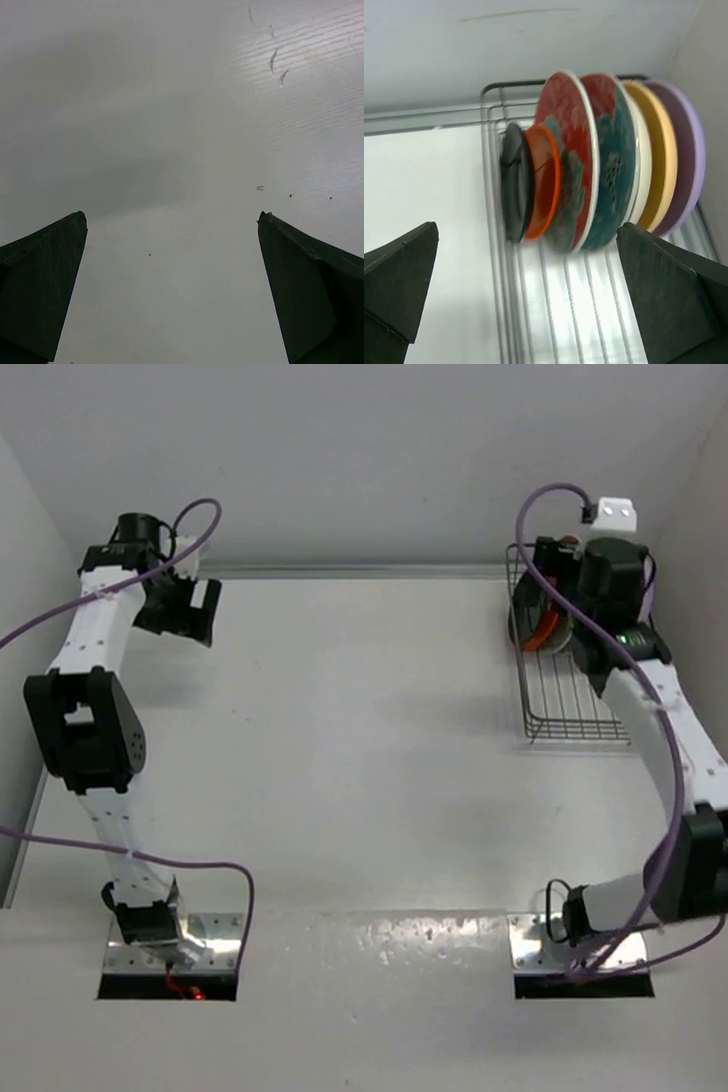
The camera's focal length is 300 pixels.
the plates @ (588,163) distance from fingertips: 15.8 centimeters
